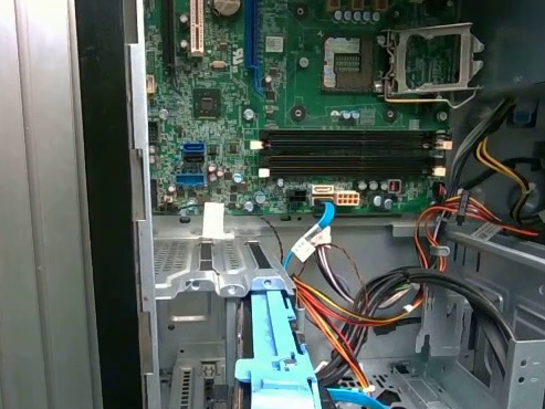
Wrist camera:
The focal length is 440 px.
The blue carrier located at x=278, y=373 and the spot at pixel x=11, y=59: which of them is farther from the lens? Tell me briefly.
Looks like the spot at pixel x=11, y=59.
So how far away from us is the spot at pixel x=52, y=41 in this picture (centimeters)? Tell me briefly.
33.5 cm, roughly.
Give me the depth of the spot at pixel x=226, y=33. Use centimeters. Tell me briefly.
About 33.5 cm from the camera.
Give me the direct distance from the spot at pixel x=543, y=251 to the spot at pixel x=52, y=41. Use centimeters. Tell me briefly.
Roughly 40.2 cm.
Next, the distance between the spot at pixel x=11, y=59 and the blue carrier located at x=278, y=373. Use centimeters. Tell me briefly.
~33.0 cm
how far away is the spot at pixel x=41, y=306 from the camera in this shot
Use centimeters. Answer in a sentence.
Its depth is about 35.9 cm.
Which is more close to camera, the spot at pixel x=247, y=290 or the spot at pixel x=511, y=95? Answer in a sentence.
The closer one is the spot at pixel x=247, y=290.
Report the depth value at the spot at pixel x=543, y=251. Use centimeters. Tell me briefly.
Estimated at 32.9 cm.
